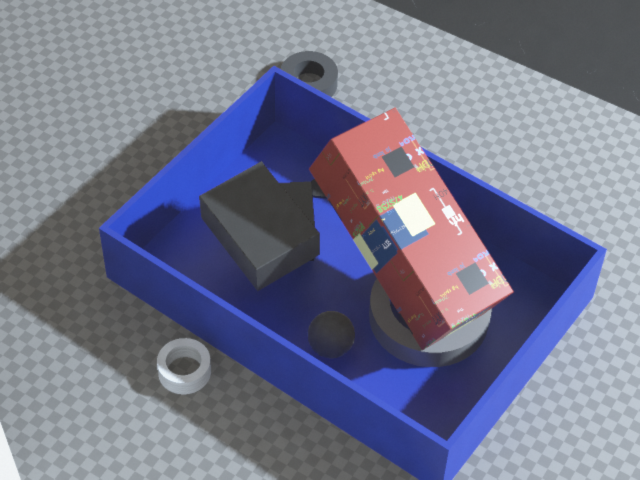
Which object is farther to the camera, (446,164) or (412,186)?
(446,164)

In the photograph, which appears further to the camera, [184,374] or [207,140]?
[207,140]

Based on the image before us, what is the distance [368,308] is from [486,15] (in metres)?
1.64

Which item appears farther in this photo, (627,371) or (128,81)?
(128,81)

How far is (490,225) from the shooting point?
1.39m

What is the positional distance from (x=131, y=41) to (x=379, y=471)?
0.58m

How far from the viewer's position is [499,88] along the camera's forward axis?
60.76 inches

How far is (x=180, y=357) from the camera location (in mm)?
1326

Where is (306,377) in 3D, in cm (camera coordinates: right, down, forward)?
(-1.2, 11.9, 126.0)

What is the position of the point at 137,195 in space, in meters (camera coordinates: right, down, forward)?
(-0.168, -0.041, 1.346)

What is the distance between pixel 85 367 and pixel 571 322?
0.45 metres

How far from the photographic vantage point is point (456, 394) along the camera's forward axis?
51.37 inches

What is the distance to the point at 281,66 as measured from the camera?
1.53 metres

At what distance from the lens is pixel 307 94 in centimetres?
143.9

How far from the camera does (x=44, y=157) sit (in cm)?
147.1

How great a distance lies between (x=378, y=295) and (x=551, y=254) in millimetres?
169

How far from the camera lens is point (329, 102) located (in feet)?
4.67

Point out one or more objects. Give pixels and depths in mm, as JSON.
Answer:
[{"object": "box", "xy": [259, 225], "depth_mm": 1303}]
